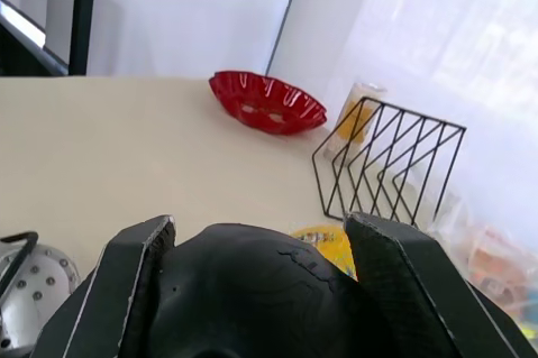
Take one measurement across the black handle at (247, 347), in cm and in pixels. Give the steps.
True size ≈ 4.0 cm
Endpoints: (145, 347), (391, 347)
Size in pixels = 391 − 145 = 246 px
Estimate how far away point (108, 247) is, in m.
0.077
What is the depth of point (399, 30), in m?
0.941
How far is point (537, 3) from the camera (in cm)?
75.1
